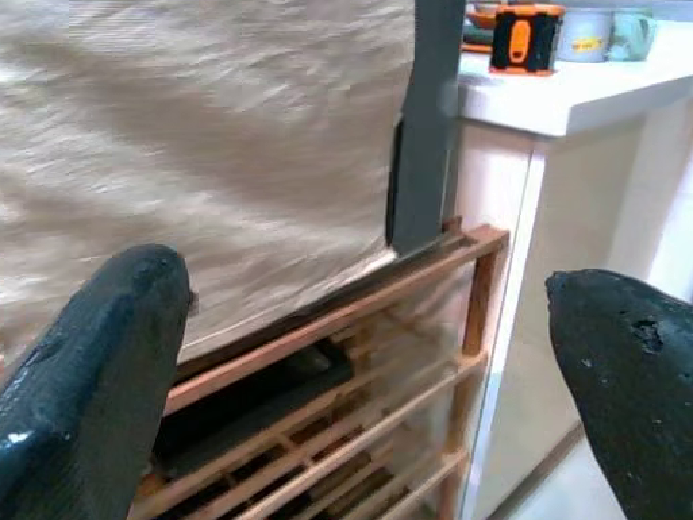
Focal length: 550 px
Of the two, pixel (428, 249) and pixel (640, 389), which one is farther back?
Pixel (428, 249).
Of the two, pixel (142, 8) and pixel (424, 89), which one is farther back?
Pixel (424, 89).
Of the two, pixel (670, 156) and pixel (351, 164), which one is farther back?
Pixel (670, 156).
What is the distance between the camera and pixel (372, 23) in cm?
Roughly 39.7 centimeters.
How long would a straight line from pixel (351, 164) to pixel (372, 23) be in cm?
Roughly 11.0 centimeters.
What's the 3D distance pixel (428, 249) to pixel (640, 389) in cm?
Roughly 52.9 centimeters.
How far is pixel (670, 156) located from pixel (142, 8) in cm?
Roughly 85.6 centimeters.
